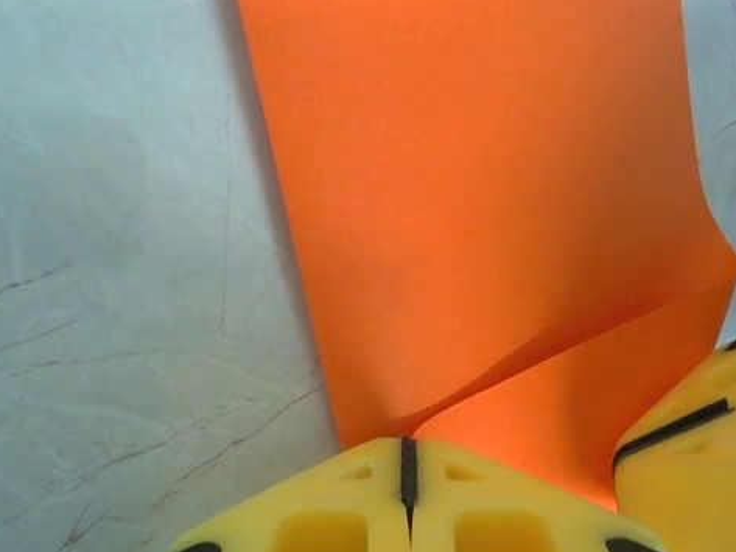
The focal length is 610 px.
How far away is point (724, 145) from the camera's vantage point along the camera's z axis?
5.39 inches

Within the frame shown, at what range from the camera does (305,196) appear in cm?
9.0

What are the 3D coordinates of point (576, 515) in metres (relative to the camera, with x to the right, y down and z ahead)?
(0.023, 0.027, 0.067)

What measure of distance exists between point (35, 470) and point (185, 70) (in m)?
0.053

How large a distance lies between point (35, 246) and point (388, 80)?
0.054m

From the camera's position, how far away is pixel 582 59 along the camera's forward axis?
11.2 cm

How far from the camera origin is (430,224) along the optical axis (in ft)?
0.327

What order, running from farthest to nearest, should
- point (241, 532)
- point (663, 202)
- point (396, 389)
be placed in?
point (663, 202) > point (396, 389) > point (241, 532)

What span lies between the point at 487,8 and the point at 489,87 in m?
0.013

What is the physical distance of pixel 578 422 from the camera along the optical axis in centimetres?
11.7

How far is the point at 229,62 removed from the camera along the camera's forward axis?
82 millimetres

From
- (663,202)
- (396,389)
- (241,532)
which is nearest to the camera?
(241,532)

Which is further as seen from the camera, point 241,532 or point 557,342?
point 557,342

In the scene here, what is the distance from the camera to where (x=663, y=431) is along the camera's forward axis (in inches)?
4.01

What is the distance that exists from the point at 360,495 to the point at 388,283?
34 millimetres

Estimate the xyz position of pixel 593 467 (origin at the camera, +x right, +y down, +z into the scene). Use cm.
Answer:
(4.4, 3.7, 11.8)

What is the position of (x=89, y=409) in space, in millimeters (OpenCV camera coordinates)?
(-35, 17, 80)

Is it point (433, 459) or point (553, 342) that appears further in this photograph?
point (553, 342)

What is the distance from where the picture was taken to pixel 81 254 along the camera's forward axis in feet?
0.253

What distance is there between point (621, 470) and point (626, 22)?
0.279 ft

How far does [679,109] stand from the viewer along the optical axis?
0.127 meters
